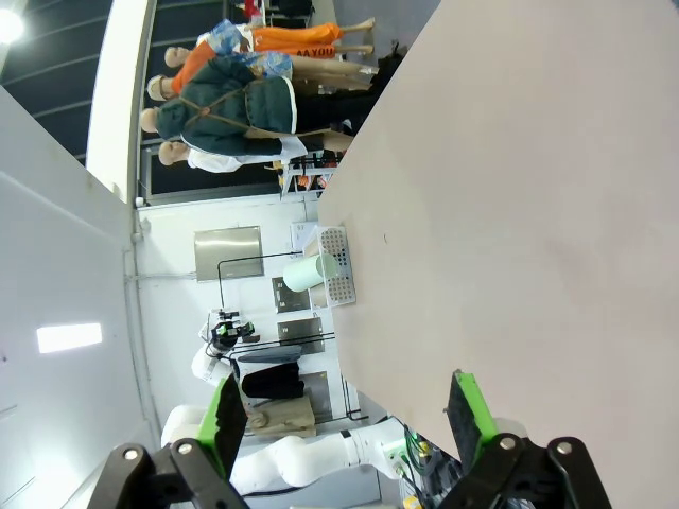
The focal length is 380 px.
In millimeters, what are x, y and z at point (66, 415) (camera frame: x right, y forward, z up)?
(-1847, 2001, -987)

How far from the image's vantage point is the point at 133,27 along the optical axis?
383.9 centimetres

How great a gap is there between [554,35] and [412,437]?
989 mm

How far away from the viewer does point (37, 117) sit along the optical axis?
356.6 centimetres

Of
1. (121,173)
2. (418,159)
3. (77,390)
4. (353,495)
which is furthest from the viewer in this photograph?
(353,495)

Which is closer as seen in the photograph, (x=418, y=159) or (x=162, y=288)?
(x=418, y=159)

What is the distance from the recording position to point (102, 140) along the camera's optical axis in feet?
12.169

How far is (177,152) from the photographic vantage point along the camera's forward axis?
2323 mm

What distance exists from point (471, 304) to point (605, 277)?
20.4cm

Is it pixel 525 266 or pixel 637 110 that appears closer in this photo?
pixel 637 110

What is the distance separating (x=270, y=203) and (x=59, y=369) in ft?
9.480

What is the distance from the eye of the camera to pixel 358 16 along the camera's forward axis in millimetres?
2847

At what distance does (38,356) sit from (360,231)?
2.224 metres

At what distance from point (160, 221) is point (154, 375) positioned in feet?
5.664

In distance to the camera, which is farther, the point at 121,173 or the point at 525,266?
the point at 121,173

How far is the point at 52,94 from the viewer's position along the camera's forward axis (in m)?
3.630

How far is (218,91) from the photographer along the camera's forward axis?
189.4cm

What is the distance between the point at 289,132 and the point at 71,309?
2.040 meters

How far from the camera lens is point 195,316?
3.970 meters

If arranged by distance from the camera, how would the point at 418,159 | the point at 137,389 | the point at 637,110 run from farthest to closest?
1. the point at 137,389
2. the point at 418,159
3. the point at 637,110

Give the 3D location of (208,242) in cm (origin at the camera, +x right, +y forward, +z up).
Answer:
(-146.4, 410.9, 29.1)

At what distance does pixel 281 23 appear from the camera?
4.307 metres

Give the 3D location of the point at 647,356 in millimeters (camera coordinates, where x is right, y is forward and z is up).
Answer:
(214, 204, -62)
